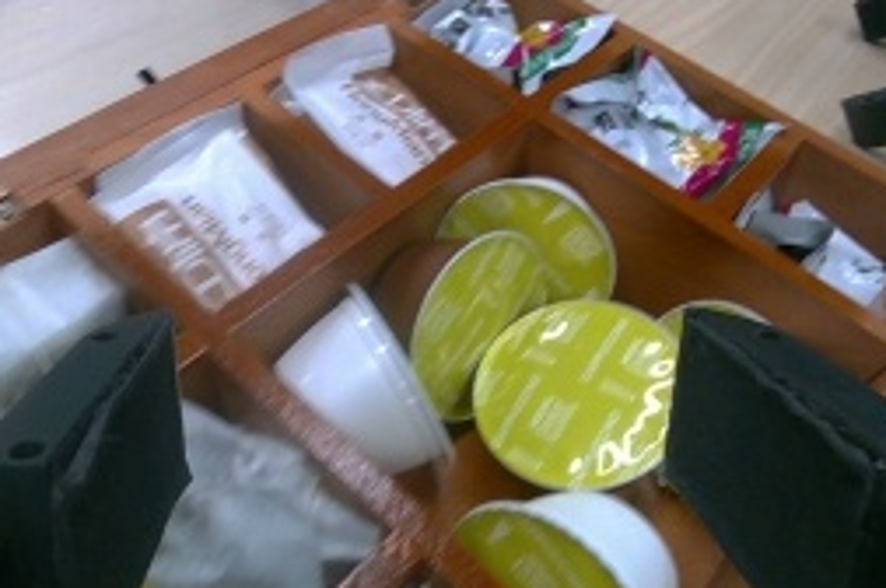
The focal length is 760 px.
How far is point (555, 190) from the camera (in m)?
0.211
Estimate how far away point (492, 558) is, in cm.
16.6
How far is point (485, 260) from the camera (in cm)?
19.7
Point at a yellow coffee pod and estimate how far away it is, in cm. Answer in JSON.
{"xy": [530, 204], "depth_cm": 21.5}
